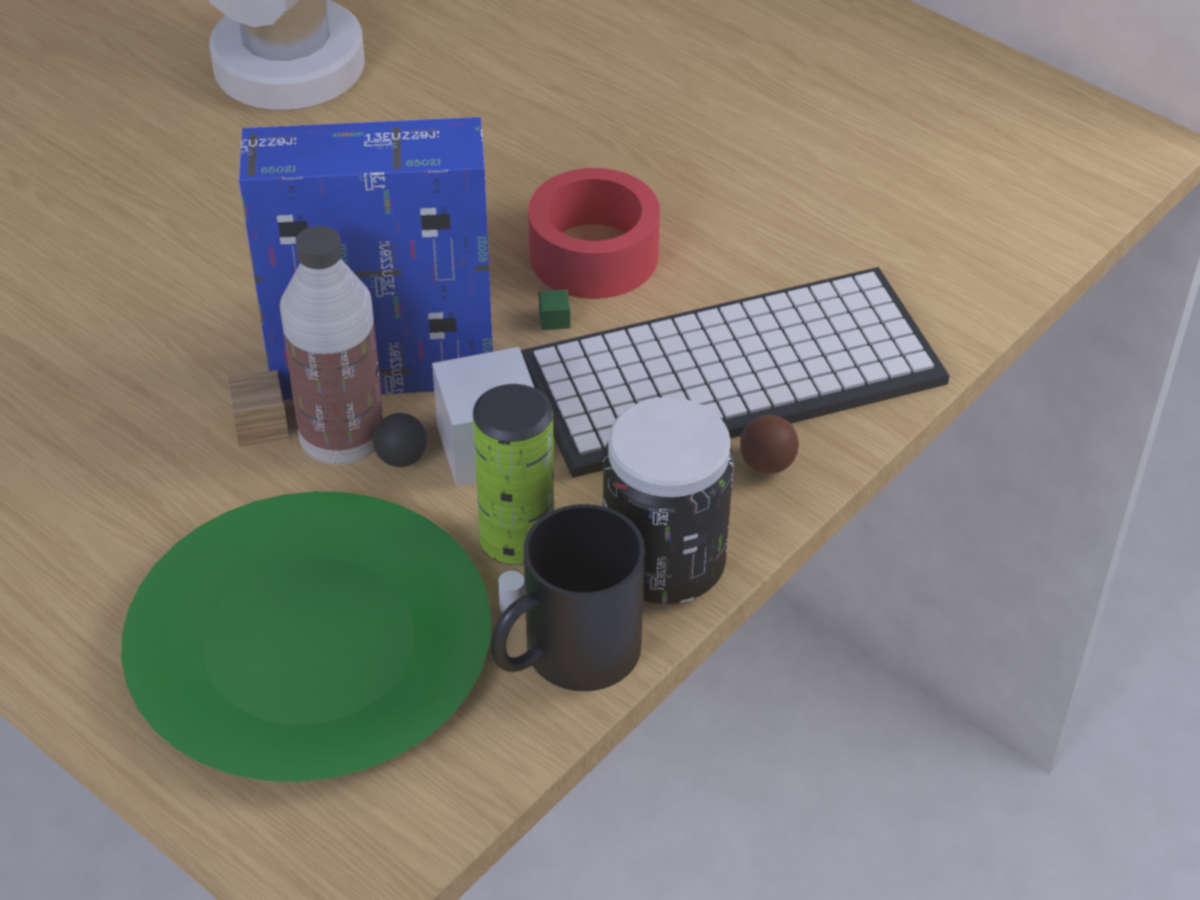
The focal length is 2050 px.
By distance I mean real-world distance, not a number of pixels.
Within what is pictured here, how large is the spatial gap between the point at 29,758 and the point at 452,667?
1263 mm

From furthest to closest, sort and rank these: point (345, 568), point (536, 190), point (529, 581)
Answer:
point (536, 190) > point (345, 568) > point (529, 581)

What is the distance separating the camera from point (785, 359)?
1.55 m

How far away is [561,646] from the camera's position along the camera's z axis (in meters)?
1.33

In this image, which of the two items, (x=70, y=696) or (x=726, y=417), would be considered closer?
(x=70, y=696)

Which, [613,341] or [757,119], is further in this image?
[757,119]

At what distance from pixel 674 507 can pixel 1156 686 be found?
138.8cm

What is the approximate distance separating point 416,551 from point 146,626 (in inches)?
7.48

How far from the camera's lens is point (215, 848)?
127.6 centimetres

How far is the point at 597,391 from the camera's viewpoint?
1.53m

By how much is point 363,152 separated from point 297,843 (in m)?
0.47

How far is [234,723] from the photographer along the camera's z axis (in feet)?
4.37

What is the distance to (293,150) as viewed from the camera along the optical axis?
1410mm

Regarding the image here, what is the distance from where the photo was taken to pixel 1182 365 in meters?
2.93

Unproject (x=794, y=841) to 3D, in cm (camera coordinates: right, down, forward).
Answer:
(22.6, 45.5, 238.0)

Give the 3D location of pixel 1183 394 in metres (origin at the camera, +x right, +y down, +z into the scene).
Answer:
(0.822, -0.078, 2.886)

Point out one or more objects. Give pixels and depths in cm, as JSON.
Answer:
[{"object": "block", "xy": [554, 310], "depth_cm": 158.2}, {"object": "box", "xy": [385, 230], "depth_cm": 143.1}]

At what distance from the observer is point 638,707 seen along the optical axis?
1.36 meters
